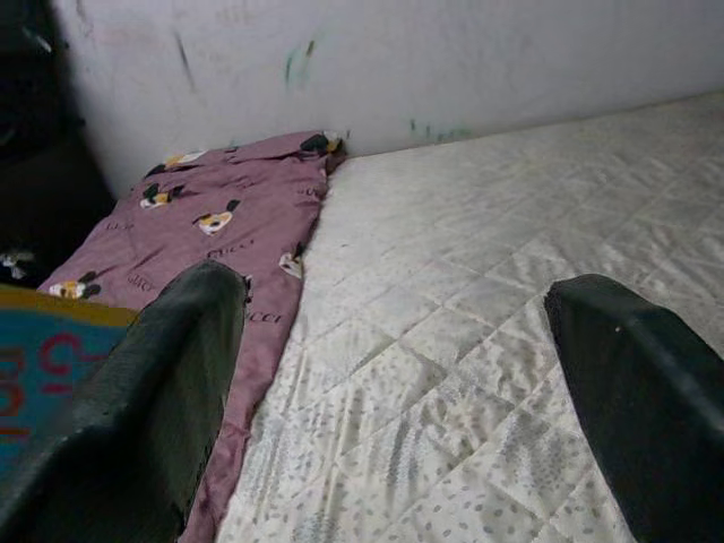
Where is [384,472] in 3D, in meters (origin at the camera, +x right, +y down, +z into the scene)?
(0.022, 0.212, 0.479)

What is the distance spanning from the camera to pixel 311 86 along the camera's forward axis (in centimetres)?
121.0

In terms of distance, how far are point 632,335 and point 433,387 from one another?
50.7cm

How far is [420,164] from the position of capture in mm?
1153

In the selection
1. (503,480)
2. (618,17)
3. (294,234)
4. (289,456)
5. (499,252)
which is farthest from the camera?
(618,17)

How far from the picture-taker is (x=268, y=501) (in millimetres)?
478

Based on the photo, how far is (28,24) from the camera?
112.0 cm

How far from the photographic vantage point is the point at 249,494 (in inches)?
19.30

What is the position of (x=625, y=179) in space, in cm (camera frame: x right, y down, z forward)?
(50.6, -17.1, 88.9)

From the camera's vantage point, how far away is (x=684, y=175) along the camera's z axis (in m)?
0.854

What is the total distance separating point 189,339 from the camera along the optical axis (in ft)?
0.226

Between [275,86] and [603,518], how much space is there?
1158 mm

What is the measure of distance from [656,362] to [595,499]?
43.2 centimetres

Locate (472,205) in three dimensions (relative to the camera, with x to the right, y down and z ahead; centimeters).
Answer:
(21.8, -12.5, 91.9)

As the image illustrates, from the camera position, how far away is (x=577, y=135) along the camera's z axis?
1103 millimetres

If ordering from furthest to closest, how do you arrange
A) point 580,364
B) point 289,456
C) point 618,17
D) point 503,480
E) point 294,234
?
point 618,17 > point 294,234 > point 289,456 > point 503,480 > point 580,364

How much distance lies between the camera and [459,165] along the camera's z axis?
1096 mm

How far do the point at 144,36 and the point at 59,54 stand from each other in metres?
0.240

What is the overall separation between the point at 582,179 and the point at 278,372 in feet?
2.303

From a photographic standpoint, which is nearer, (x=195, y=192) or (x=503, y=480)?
(x=503, y=480)

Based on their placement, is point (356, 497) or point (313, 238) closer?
point (356, 497)

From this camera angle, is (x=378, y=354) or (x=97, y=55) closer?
(x=378, y=354)

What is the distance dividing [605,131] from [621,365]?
3.908 ft
